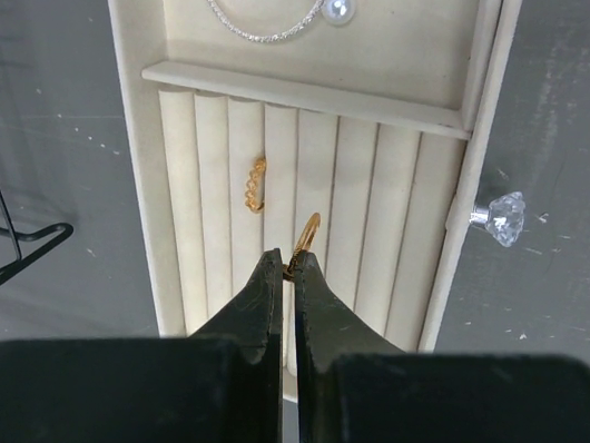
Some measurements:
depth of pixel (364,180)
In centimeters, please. 16.3 cm or so.
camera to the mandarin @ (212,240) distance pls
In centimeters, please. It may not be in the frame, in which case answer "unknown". unknown
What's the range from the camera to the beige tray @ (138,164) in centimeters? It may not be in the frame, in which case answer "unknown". The camera is 18.0 cm from the beige tray @ (138,164).
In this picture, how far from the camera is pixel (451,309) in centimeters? The camera is 19.5 cm from pixel (451,309).
